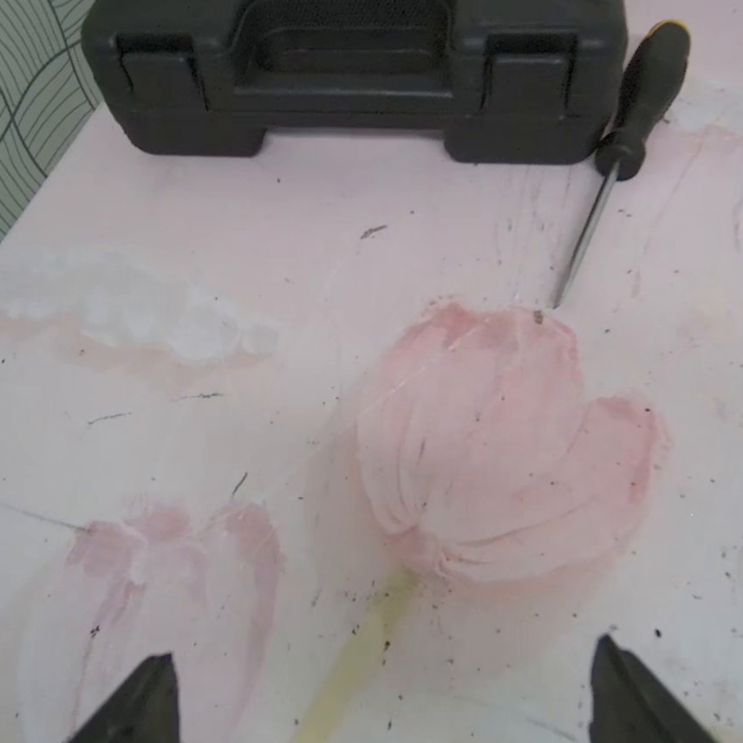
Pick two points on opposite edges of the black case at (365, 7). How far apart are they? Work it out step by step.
Physical size ≈ 22.3 cm
Edge pixels: (92, 7), (622, 7)
Size in pixels = 622 − 92 = 530 px
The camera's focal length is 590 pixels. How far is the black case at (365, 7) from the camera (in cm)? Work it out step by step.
Depth = focal length × physical size / size in pixels = 590 × 22.3 / 530 = 24.8 cm
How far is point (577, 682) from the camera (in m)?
0.179
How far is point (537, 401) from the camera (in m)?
0.223
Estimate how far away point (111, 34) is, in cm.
24.8
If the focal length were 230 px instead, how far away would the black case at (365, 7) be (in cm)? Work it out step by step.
Depth = focal length × physical size / size in pixels = 230 × 22.3 / 530 = 9.7 cm
